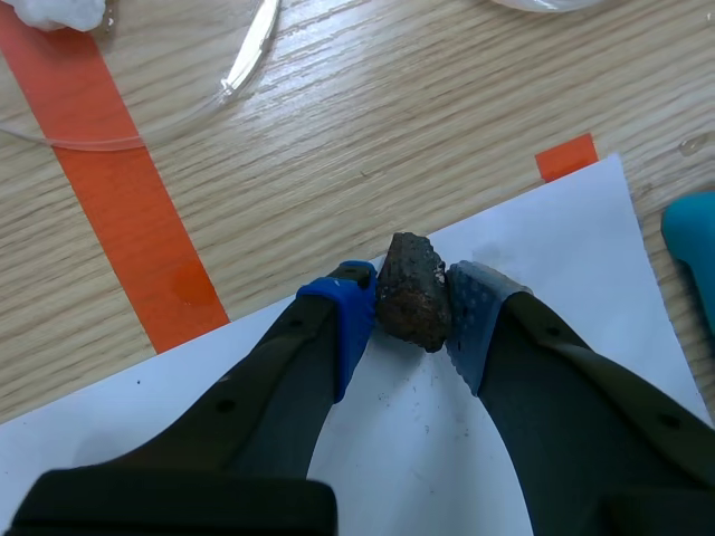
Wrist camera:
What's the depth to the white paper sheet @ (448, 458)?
About 12.6 cm
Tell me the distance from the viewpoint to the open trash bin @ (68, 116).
Can't see any open trash bin
